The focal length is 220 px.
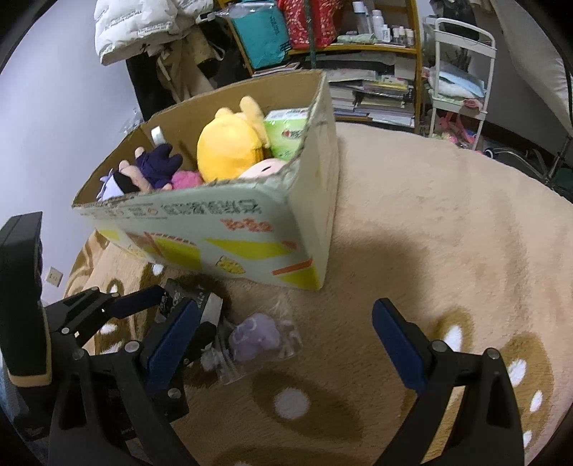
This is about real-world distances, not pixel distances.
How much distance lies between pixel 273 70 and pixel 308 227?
890mm

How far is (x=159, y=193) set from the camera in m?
0.09

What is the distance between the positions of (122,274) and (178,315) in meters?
0.23

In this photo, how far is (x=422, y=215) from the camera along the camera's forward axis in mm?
175

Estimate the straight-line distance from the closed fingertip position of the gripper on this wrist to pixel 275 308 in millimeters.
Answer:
44

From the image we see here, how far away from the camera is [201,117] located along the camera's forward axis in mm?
204

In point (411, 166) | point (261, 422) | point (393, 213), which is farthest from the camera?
point (411, 166)

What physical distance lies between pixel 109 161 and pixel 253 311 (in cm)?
23.9

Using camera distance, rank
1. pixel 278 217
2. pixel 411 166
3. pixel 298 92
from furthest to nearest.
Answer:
pixel 411 166 > pixel 298 92 > pixel 278 217

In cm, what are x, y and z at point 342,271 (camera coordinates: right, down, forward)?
(4.5, 2.7, 17.2)

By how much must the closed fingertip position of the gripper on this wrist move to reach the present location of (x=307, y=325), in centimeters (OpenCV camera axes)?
(1.6, 2.9, 2.8)

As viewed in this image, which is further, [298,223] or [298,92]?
[298,92]

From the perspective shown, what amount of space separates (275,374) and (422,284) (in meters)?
0.13

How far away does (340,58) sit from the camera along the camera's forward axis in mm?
626

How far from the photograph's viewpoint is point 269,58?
2.126ft

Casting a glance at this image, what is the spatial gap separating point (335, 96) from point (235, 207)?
0.90 metres

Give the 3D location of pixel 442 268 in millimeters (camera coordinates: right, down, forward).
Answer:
(129, 25, 146)

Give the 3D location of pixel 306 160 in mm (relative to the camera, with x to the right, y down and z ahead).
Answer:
(9, -32, 89)

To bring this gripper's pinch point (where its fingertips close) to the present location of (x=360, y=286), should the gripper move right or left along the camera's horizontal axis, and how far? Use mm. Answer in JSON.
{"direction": "right", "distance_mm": 57}

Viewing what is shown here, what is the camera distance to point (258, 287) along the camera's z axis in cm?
17.8

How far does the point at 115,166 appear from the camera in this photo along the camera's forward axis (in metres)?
0.20

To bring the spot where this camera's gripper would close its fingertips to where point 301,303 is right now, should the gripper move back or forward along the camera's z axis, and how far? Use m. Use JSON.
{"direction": "forward", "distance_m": 0.037}

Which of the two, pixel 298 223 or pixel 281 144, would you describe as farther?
pixel 281 144

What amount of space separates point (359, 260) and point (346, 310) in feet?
0.14

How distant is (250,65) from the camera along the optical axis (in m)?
0.71

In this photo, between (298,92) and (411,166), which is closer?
(298,92)

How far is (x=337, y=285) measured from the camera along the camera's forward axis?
16.7cm
